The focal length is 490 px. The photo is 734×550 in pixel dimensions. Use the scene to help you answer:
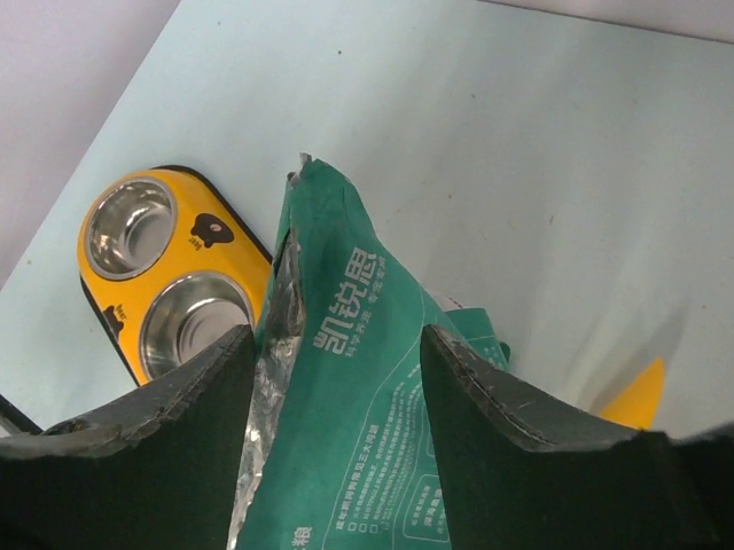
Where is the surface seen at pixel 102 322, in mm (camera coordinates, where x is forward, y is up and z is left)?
(591, -59, 329)

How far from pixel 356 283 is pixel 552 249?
1.228 feet

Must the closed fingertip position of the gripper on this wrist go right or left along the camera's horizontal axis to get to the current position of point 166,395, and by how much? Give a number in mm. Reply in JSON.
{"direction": "left", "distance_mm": 27}

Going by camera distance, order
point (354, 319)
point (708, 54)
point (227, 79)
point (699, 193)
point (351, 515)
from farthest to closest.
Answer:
point (227, 79) > point (708, 54) > point (699, 193) > point (351, 515) > point (354, 319)

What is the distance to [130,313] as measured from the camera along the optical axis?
53.8 centimetres

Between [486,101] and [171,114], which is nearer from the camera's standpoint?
[486,101]

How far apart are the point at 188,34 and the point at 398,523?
736 mm

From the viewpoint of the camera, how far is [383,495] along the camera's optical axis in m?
0.209

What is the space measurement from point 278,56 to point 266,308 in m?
0.602

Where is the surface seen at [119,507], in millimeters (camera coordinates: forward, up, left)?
(57, -28, 30)

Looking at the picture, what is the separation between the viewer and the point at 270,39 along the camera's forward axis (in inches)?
26.40

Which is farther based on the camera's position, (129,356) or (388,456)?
(129,356)

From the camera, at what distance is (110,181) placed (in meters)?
0.666

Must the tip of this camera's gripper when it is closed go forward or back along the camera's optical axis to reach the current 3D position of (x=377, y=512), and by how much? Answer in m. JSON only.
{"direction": "forward", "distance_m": 0.060}

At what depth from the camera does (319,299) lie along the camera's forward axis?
161 mm

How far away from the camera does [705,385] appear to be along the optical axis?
428 millimetres

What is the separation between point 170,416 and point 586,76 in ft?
1.912

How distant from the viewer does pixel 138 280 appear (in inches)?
21.57

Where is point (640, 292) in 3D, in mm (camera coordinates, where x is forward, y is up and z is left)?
(463, -16, -248)

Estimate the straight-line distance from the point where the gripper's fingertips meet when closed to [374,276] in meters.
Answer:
0.031

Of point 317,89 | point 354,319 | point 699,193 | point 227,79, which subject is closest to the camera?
point 354,319

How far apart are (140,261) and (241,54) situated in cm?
31.9

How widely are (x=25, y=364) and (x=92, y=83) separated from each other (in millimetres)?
422

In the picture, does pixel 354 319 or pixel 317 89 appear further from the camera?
pixel 317 89

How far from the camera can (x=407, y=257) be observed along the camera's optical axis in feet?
1.731

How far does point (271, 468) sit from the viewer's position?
0.167 metres

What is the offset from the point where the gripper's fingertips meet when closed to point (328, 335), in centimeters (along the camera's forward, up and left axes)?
(1.8, -0.3, 0.4)
